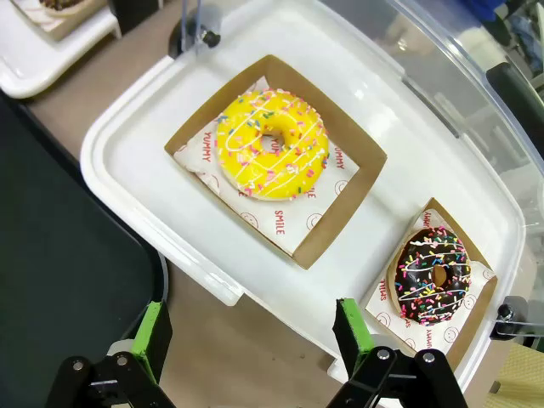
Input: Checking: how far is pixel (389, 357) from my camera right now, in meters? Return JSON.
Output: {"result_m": 0.09}
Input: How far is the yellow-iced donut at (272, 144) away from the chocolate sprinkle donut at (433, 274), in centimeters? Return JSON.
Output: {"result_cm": 18}
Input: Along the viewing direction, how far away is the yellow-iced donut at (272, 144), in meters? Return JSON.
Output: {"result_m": 0.24}
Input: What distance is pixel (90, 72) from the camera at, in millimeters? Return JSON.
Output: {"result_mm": 246}
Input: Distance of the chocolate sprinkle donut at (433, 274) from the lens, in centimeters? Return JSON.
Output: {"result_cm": 25}
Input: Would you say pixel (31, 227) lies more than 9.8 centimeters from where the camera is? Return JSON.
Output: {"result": true}
